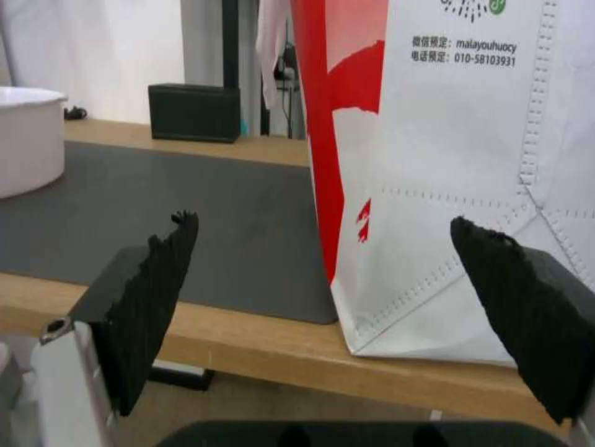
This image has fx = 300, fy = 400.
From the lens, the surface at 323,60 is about 8 inches away.
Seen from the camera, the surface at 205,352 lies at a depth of 9 inches.
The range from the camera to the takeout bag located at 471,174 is 7 inches.
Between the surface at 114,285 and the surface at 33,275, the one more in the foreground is the surface at 114,285.
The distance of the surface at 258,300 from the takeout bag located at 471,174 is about 7 inches.
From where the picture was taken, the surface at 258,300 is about 10 inches away.
